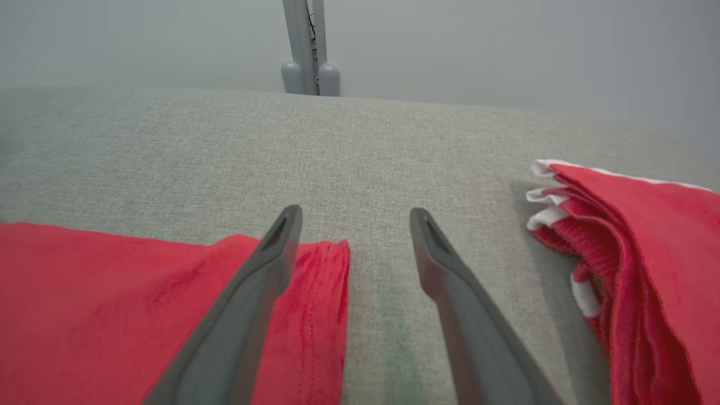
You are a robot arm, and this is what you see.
<question>How far off is the surface at (375, 211) from whoever took this picture, in centimetres?</question>
<answer>17.1</answer>
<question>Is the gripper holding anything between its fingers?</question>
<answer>No, nothing</answer>
<question>Distance of the hem at (315, 292) from the lens, in centimetres?</question>
<answer>13.2</answer>
<question>Report the point-to-point distance between the hem at (315, 292) and the surface at (130, 374). (in centimetres)</question>
<answer>8.6</answer>
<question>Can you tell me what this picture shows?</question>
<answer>Two grey gripper fingers reach over a grey fabric-like surface with red cloth lying at the left and a folded red cloth with white edging at the right.</answer>
<question>What distance is the surface at (410, 45) from the camera at, in centimetres?</question>
<answer>46.1</answer>
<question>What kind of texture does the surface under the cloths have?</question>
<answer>A fine, speckled fabric weave</answer>
